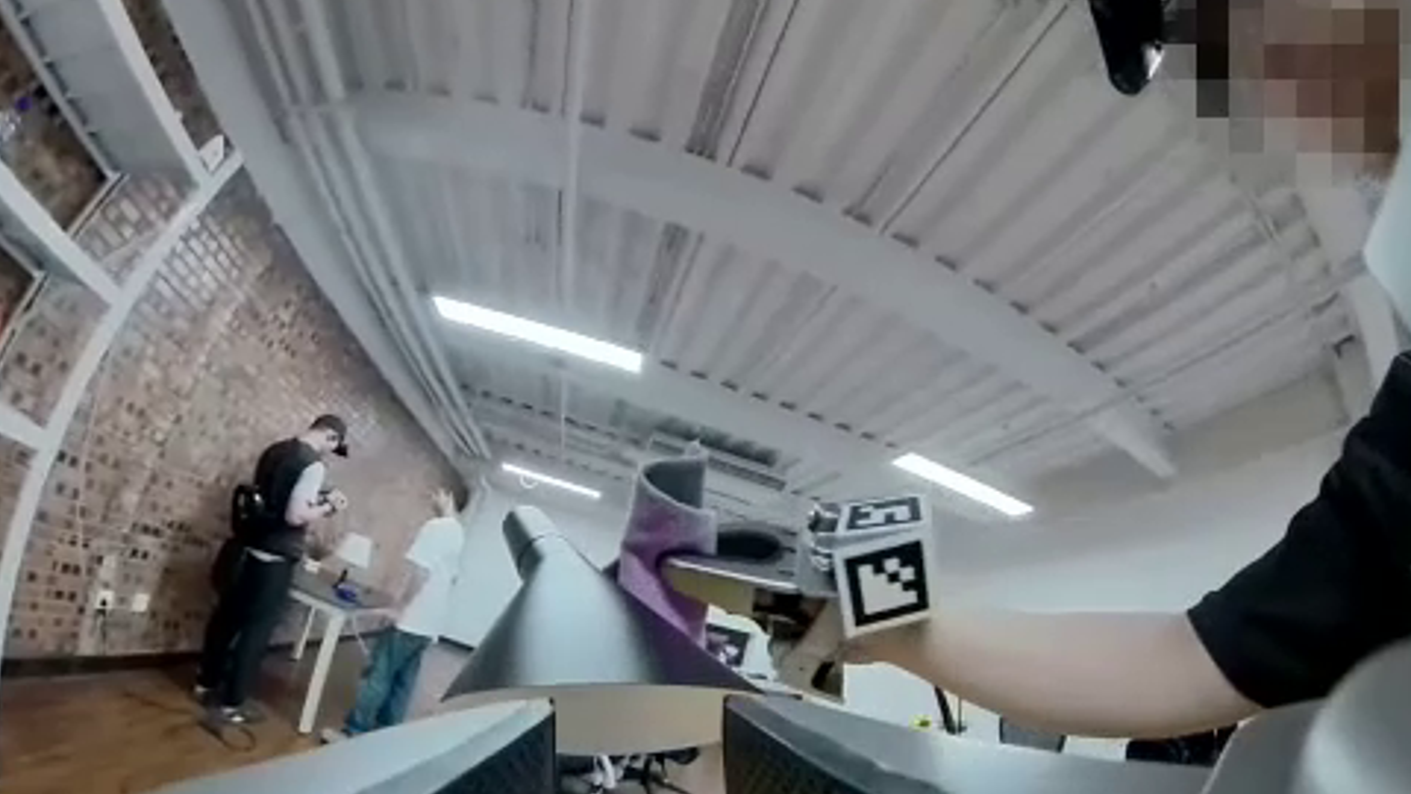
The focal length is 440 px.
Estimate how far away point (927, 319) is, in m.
1.75
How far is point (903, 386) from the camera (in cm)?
271.8
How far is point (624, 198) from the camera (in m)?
1.69
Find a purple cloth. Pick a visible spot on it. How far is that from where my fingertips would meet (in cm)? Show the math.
Where the fingertips would meet: pixel (681, 667), depth: about 11.0 cm
Purple cloth: pixel (665, 521), depth: about 30.6 cm
Ahead = object depth - fingertip depth = 30.6 - 11.0 = 19.6 cm
Right of the fingertips: about 0.2 cm
Down from the fingertips: about -1.3 cm
Straight-line distance = sqrt(ahead^2 + right^2 + down^2) = sqrt(19.6^2 + 0.2^2 + (-1.3)^2) = 19.6 cm
